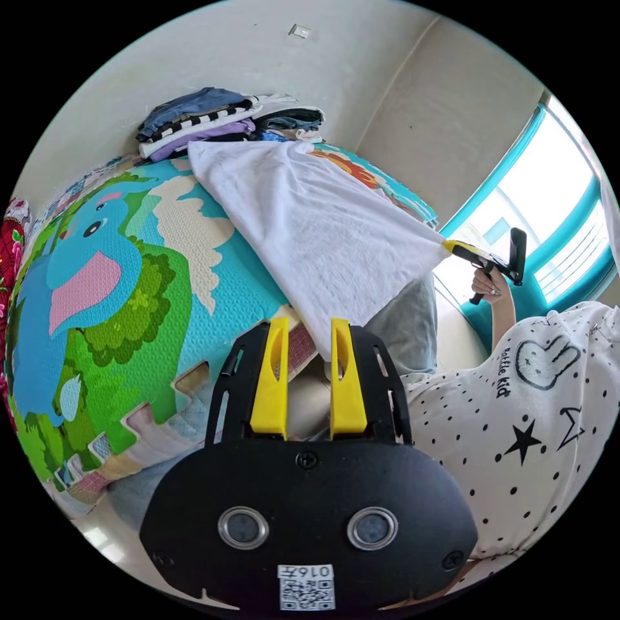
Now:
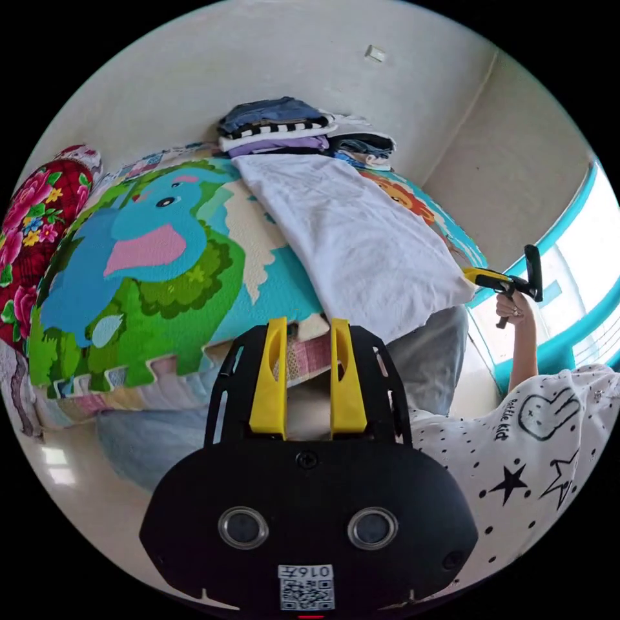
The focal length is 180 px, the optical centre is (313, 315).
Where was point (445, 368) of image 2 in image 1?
[423, 322]
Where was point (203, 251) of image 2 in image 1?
[140, 271]
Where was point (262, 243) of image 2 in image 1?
[203, 243]
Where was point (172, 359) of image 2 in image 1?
[146, 408]
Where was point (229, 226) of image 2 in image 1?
[163, 234]
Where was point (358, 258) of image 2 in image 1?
[312, 234]
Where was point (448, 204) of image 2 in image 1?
[385, 165]
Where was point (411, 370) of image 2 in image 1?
[390, 332]
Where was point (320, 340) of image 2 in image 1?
[295, 332]
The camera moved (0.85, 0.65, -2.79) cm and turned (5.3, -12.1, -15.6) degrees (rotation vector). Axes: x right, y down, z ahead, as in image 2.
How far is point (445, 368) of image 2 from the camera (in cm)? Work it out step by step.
Match in image 1: (423, 322)
Lens distortion: too large to triangulate
Estimated depth ≈ 36.1 cm
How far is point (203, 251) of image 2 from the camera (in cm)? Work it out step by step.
Match in image 1: (140, 271)
Lens distortion: too large to triangulate
Estimated depth ≈ 23.6 cm
